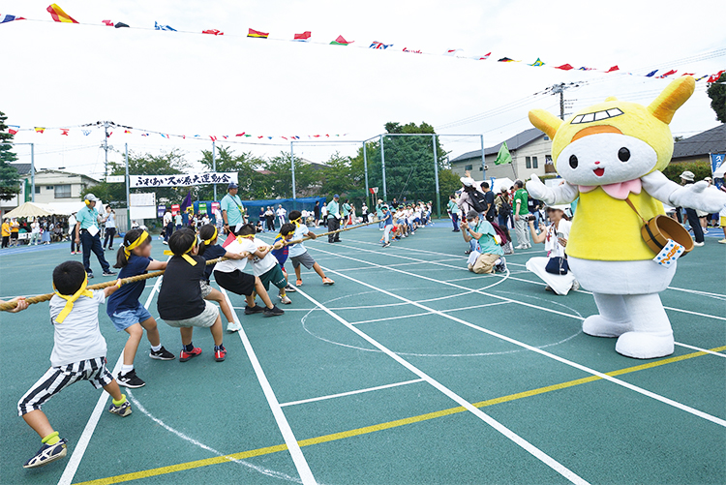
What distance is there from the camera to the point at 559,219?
6.86 m

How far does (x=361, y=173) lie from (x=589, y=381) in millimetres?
44274

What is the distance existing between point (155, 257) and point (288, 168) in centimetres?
3030

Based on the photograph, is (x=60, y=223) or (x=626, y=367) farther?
(x=60, y=223)

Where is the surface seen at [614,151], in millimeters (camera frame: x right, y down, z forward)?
(2334, -845, 4246)

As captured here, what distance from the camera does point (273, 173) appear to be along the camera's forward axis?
4406 cm

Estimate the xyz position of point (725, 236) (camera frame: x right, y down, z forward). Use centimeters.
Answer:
(943, -15, 1189)

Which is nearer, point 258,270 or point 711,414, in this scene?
point 711,414

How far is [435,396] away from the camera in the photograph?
3652 millimetres

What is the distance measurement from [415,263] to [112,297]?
7.56 meters

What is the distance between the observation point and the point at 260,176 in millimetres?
43031

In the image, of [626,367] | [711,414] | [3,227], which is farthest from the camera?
[3,227]

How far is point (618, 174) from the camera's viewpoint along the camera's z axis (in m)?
4.29

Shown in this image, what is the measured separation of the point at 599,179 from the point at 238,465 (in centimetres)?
394

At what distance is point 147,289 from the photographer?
9.15 m

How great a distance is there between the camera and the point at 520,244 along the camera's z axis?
42.0ft

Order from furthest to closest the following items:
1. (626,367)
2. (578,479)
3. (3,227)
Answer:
(3,227) → (626,367) → (578,479)

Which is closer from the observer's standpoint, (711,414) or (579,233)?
(711,414)

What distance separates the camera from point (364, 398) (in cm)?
368

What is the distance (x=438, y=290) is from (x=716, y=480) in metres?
5.24

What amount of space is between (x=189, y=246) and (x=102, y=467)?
2060mm

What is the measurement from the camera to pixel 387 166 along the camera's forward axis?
38.7 m

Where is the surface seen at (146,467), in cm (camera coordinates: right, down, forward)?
(-135, 140, 285)
